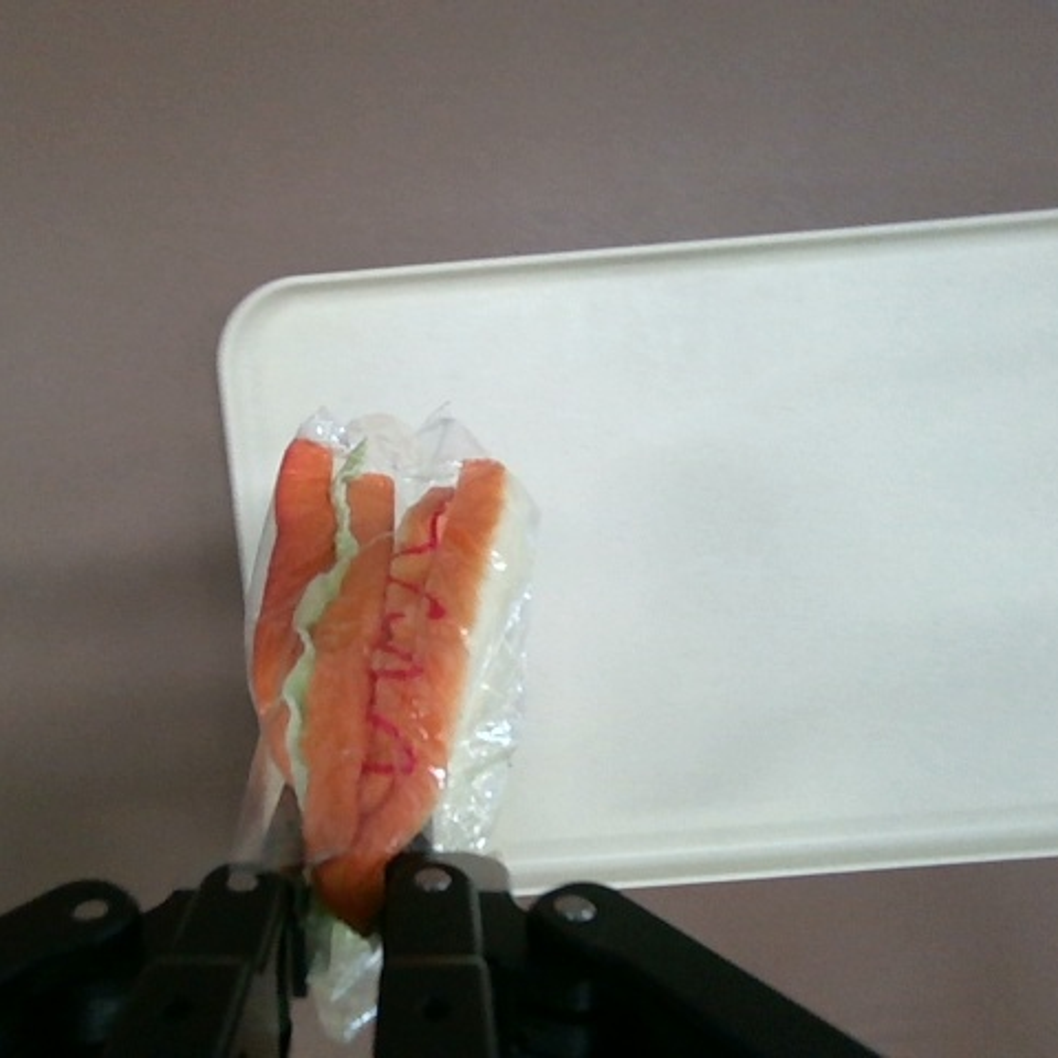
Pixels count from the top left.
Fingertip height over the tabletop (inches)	8.0
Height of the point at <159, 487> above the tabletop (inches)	0.0
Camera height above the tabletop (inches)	14.0
